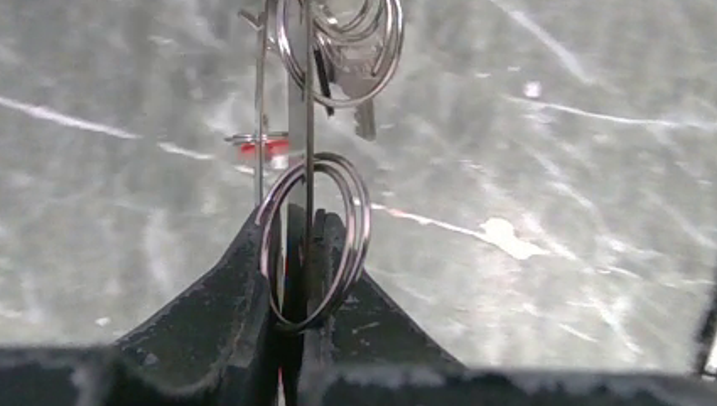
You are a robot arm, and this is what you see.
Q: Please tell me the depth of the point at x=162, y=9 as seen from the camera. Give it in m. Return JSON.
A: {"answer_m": 0.371}
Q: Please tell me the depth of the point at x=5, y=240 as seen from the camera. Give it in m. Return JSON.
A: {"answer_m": 0.382}
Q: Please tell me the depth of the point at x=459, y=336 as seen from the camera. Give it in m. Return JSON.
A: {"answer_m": 0.413}
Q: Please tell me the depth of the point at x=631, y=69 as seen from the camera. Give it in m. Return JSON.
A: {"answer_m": 0.398}
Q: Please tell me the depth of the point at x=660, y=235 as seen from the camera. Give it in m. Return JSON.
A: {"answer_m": 0.414}
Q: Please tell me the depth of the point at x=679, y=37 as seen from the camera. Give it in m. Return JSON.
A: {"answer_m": 0.398}
